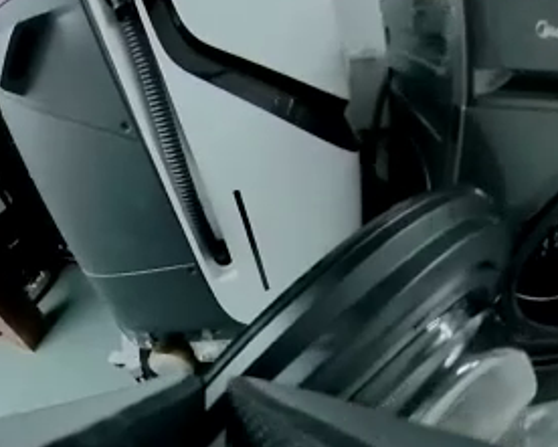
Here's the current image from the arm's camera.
Query: Need depth of the spot at x=478, y=148 from the camera.
A. 4.6 inches B. 6.6 inches C. 9.4 inches D. 13.4 inches
Result: D. 13.4 inches
Query: I want to know how far the spot at x=280, y=33 is from the camera.
A. 8.8 inches B. 16.6 inches C. 31.2 inches
Result: B. 16.6 inches
Query: Need the camera-distance difference: the spot at x=43, y=328 minus the spot at x=144, y=114.
A. 32.5 inches B. 23.0 inches
Result: B. 23.0 inches
